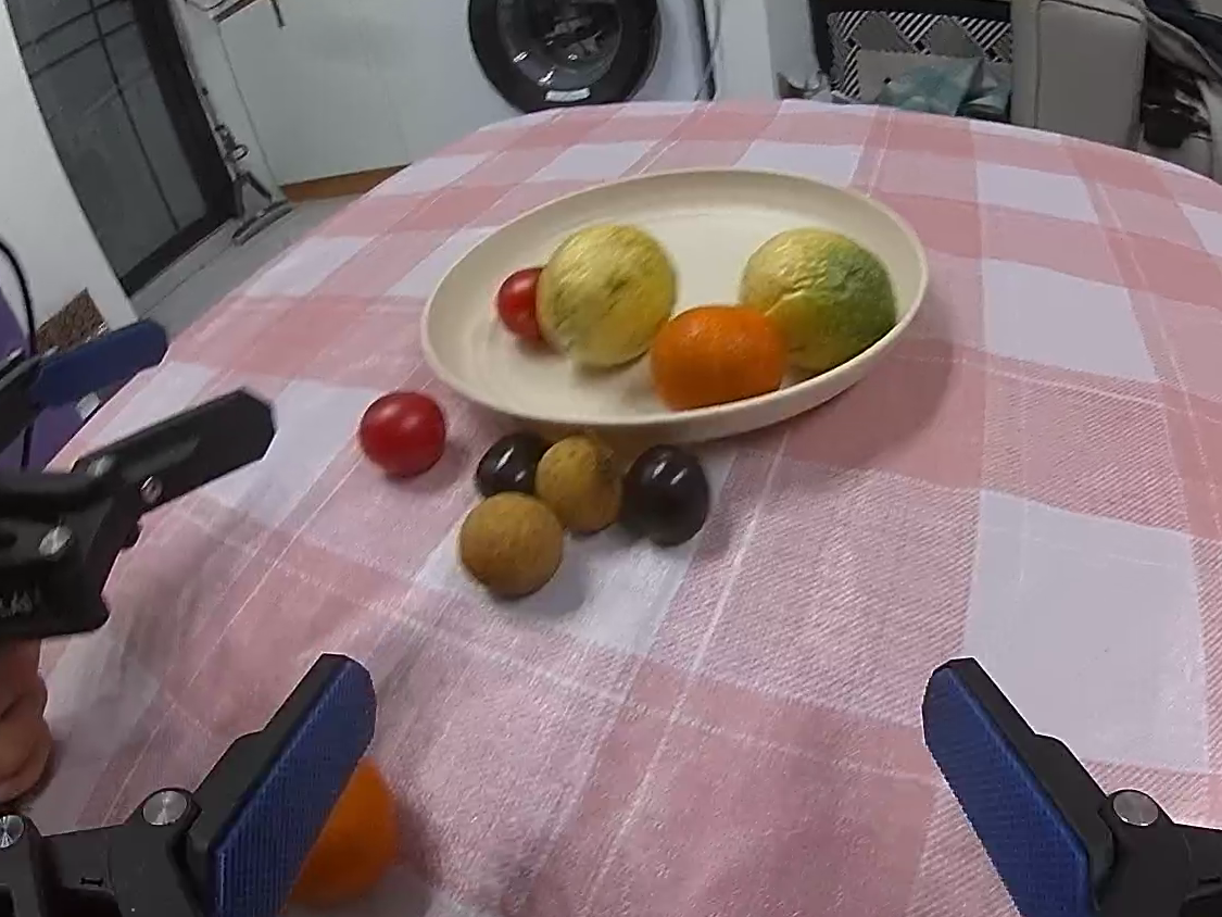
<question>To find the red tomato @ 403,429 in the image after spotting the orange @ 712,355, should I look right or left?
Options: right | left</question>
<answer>left</answer>
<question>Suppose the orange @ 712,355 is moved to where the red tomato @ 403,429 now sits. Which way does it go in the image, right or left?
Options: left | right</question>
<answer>left</answer>
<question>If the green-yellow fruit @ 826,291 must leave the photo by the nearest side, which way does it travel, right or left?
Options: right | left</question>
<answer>right</answer>
